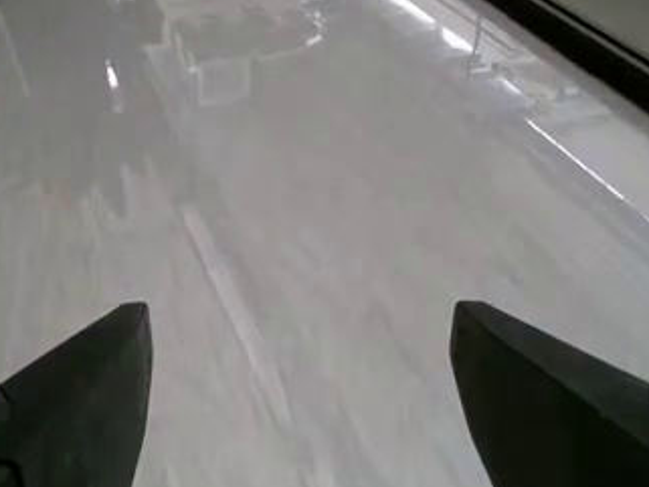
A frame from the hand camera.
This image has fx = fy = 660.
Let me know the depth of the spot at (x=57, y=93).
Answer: 0.39 meters or so.
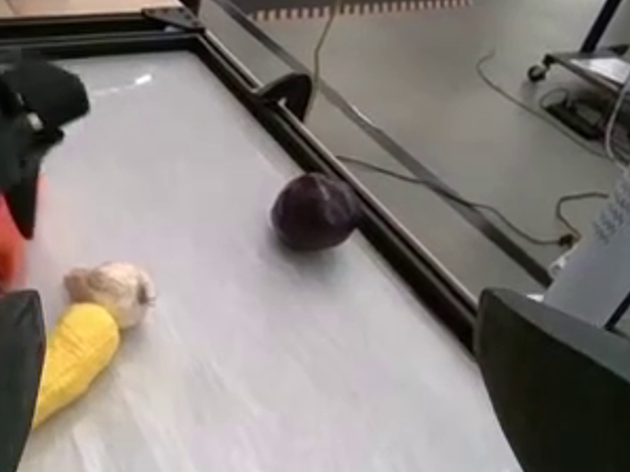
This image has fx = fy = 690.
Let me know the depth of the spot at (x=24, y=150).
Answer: 0.31 meters or so.
